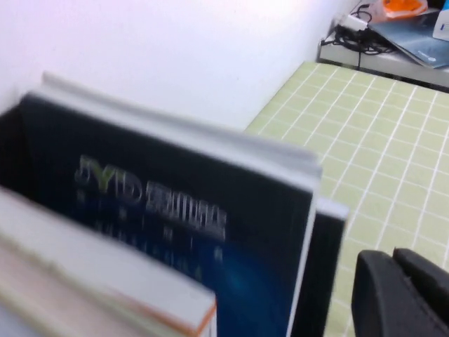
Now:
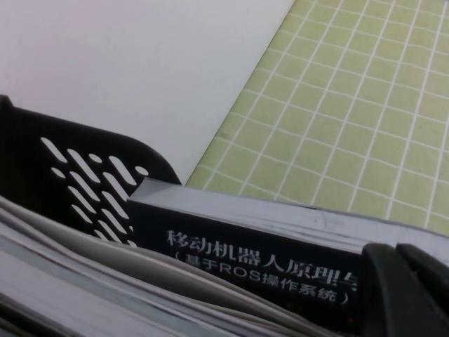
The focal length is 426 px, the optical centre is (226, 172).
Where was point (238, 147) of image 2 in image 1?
hidden
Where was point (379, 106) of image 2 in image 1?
[332, 177]
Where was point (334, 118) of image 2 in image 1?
hidden
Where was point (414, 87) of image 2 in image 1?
[364, 164]
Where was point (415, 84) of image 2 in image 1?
[364, 162]
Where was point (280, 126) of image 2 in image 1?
hidden
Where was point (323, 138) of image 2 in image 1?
hidden
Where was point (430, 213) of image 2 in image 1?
hidden
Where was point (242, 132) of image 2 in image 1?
hidden
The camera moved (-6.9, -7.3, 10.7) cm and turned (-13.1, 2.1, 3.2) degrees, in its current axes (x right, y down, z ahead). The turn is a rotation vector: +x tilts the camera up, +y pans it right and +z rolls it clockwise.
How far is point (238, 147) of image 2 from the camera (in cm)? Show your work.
Same point in image 1: hidden, so can't triangulate
Depth by eye ≈ 57.8 cm
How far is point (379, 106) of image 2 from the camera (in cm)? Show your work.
Same point in image 1: (332, 177)
Lens distortion: small
With the camera's turn undone = (332, 177) rotated by (13.1, -2.1, -3.2) degrees = (315, 73)
Shift in x = 315 − 379 = -64 px
Pixels from centre = 315 − 226 = 89 px
Depth = (focal length × move right − pixels from centre × move ahead) ÷ shift = (426 × (-6.9) − 89 × 10.7) ÷ (-64) = (-2939.4 − 952.3) ÷ (-64) = -3891.7 ÷ (-64) = 60.8 cm
